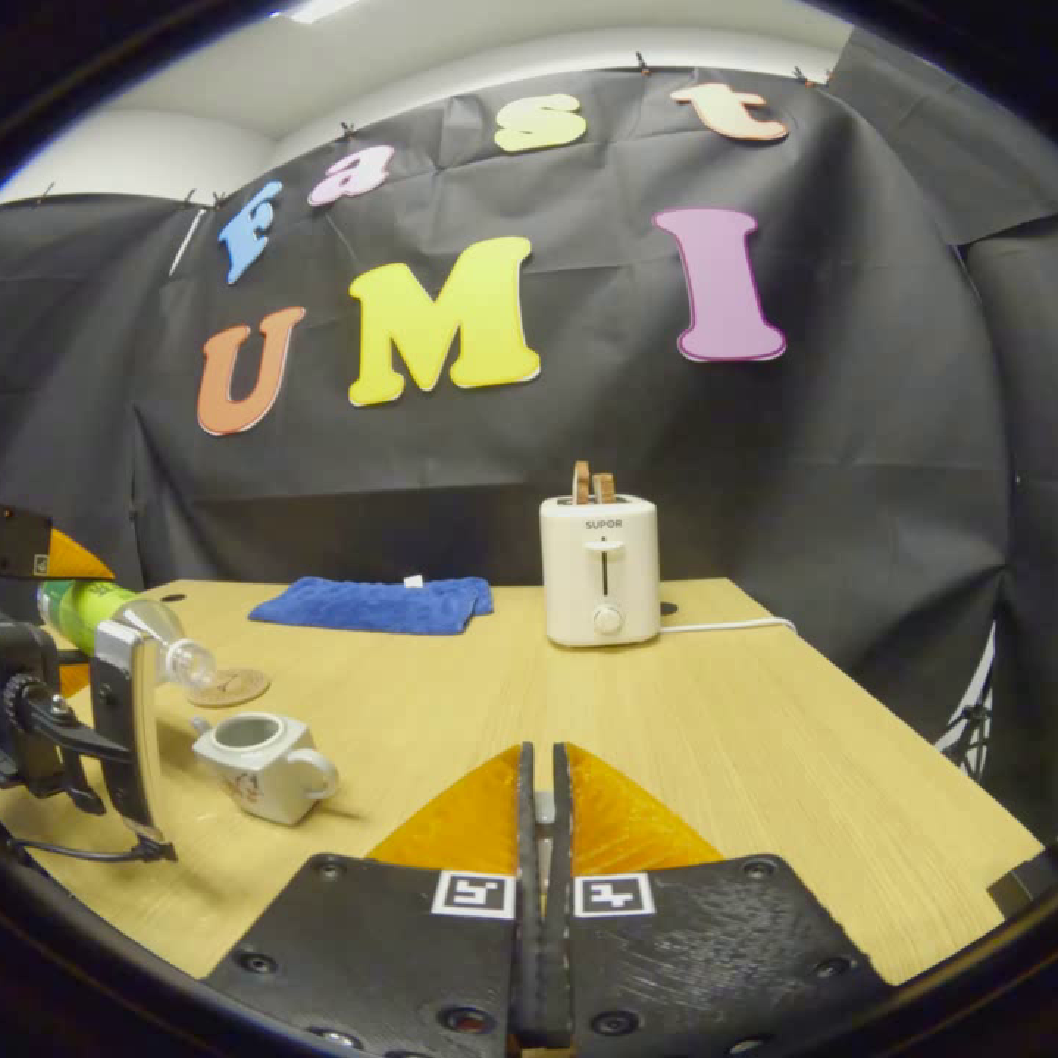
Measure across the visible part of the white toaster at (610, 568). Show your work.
True size: about 12.5 cm
Edges: (542, 573), (658, 566)
Size in the image = sqrt((658 - 542)^2 + (573 - 566)^2) = 116 px
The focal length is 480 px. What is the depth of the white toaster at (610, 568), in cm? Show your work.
Depth = focal length * true size / size in the image = 480 * 12.5 / 116 = 51.7 cm
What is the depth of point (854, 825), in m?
0.183
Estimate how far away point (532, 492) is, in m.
0.764
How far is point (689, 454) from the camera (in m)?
0.699
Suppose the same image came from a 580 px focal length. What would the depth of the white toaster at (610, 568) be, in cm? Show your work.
Depth = focal length * true size / size in the image = 580 * 12.5 / 116 = 62.5 cm
